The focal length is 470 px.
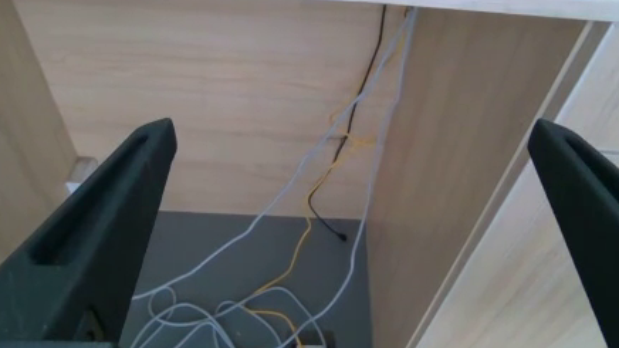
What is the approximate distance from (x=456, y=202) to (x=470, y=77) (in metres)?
0.16

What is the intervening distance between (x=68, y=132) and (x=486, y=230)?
961 millimetres

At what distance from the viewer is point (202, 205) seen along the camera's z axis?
1.29m

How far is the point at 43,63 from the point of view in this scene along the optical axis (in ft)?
3.13

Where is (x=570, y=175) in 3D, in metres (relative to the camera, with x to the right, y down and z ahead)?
(0.064, 0.000, 0.113)

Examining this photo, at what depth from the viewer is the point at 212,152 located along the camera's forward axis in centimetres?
113.9

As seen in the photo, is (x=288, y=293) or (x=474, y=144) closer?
(x=474, y=144)

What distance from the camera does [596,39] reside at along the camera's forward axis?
13.20 inches

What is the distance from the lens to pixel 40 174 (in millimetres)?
984

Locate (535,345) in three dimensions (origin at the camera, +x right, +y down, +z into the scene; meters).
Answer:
(0.367, 0.277, 0.763)

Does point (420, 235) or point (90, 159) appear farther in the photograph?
point (90, 159)

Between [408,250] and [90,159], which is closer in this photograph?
[408,250]

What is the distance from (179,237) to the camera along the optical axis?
126.5 cm

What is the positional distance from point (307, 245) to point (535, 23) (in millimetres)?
927

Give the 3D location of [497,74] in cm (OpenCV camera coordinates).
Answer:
(20.5, -10.8, 50.1)

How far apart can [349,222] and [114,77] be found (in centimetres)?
70.0

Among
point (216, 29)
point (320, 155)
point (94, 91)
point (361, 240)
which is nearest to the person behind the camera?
point (216, 29)

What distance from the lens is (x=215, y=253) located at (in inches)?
48.75

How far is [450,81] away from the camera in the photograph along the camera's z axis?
0.65 metres

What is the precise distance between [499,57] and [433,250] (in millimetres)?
309

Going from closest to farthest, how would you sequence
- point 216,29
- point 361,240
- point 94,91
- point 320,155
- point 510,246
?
1. point 510,246
2. point 216,29
3. point 94,91
4. point 320,155
5. point 361,240

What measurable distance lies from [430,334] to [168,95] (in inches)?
27.51

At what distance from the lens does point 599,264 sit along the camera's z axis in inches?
3.95
